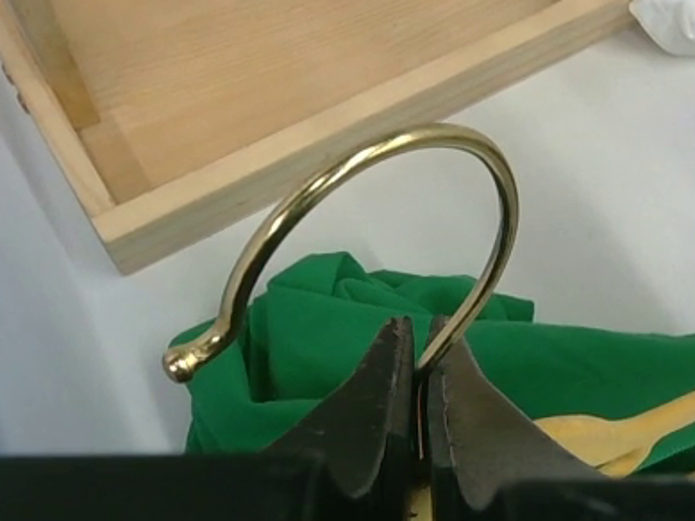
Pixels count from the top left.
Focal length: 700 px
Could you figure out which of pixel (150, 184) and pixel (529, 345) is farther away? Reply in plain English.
I'd go with pixel (150, 184).
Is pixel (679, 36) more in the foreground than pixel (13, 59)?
Nope.
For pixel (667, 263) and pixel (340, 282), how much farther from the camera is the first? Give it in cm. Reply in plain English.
The gap is 7.4 centimeters.
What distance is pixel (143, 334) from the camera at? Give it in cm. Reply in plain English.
Pixel (143, 334) sits about 38.9 centimeters away.
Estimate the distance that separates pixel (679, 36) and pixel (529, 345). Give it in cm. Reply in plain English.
Somewhere around 29.7 centimeters.
